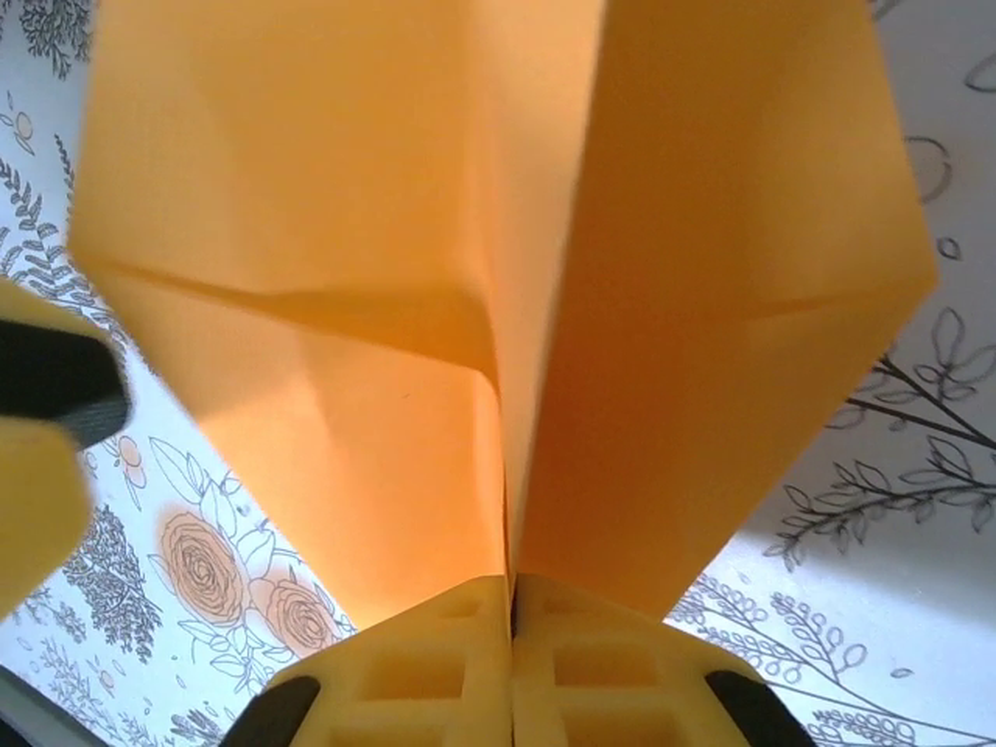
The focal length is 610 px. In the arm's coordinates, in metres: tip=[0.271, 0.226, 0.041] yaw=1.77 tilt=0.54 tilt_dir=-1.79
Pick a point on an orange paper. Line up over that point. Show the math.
Orange paper: at (458, 260)
Where the gripper would land: (559, 549)
Offset right in the image ≈ -0.027 m
Offset up in the image ≈ 0.050 m
Image right, in the arm's axes = (cos(yaw), sin(yaw)) = (cos(1.77), sin(1.77)) = (-0.198, 0.980)
Image up, in the arm's axes = (-sin(yaw), cos(yaw)) = (-0.980, -0.198)
Move = offset right * image right + offset up * image up = -0.027 * (-0.198, 0.980) + 0.050 * (-0.980, -0.198) = (-0.044, -0.036) m
Goal = tip + move = (0.271, 0.226) + (-0.044, -0.036) = (0.227, 0.190) m
Length of the move = sqrt((-0.044)^2 + (-0.036)^2) = 0.057 m
Already lined up (within 0.02 m)? 0.057 >= 0.02, so no
